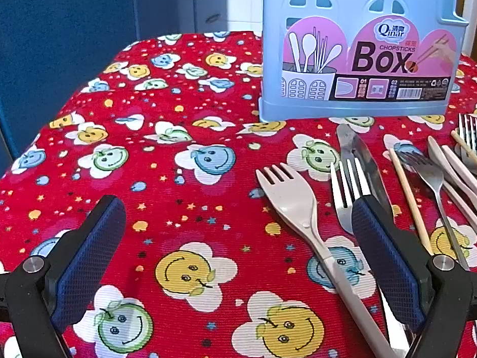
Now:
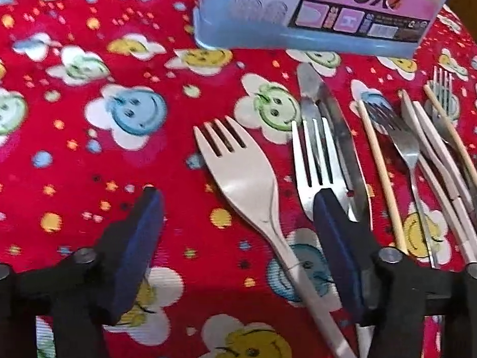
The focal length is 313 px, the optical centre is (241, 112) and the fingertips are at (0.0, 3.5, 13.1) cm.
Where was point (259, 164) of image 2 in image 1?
[303, 189]
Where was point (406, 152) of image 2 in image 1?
[431, 180]
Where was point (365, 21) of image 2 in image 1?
[392, 87]
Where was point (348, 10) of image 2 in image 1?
[374, 80]
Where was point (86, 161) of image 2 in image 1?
[172, 189]
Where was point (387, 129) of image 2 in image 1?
[416, 168]
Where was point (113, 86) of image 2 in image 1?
[195, 145]
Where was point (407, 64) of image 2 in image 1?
[436, 118]
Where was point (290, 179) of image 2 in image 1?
[330, 204]
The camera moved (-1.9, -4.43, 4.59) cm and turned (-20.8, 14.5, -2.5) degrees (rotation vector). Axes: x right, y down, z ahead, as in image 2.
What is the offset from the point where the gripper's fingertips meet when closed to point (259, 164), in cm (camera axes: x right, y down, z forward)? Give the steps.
Match in image 1: (303, 189)
Lens distortion: small
With the camera's turn undone = (303, 189) rotated by (20.8, -14.5, 2.5) degrees = (221, 74)
Parallax in y = 74 - 164 = -90 px
Pixels from centre = 74 - 112 = -38 px
Depth = (focal length * move down - pixels from centre * move ahead) / parallax = (313 * (-4.43) - (-38) * 4.59) / (-90) = (-1386.59 - (-174.42)) / (-90) = -1212.17 / (-90) = 13.5 cm
Right of the camera = (x - centre x) * depth / focal length = (259 - 241) * 13.5 / 313 = 0.8 cm
Down from the camera = (y - centre y) * depth / focal length = (164 - 112) * 13.5 / 313 = 2.2 cm
From the fingertips = (right, down, depth) - fingertips = (0.8, 2.2, 13.5) - (0.0, 3.5, 13.1) = (0.8, -1.3, 0.4) cm
Between the fingers? maybe
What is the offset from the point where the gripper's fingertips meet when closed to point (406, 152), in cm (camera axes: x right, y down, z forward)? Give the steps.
Match in image 1: (431, 180)
Lens distortion: too large to triangulate
Depth by eye ~ 15.9 cm
Right of the camera ~ 9.4 cm
Down from the camera ~ 2.2 cm
From the fingertips = (right, down, depth) - fingertips = (9.4, 2.2, 15.9) - (0.0, 3.5, 13.1) = (9.4, -1.3, 2.8) cm
Between the fingers? no
